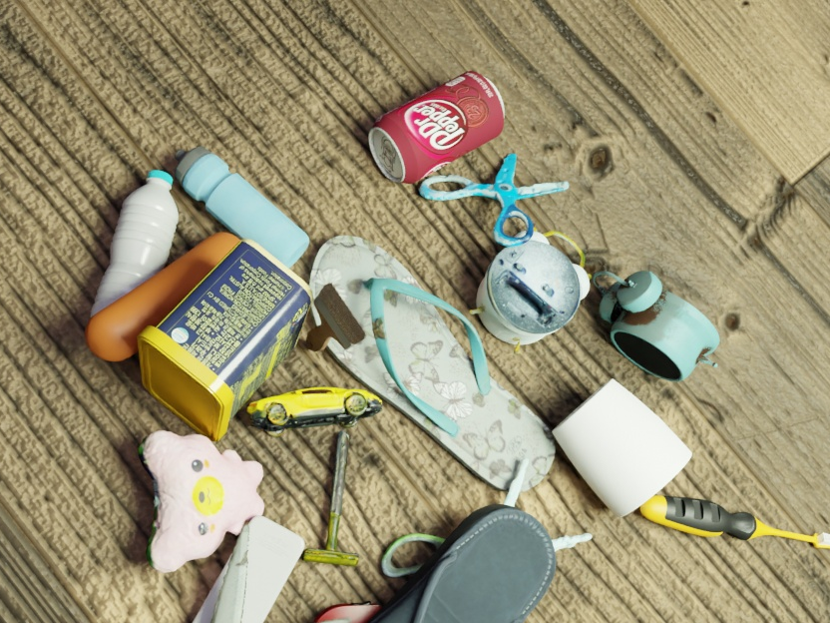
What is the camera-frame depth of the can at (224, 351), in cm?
67.6
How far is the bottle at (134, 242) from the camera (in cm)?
72.4
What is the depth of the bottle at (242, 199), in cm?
75.6
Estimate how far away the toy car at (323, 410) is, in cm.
72.1
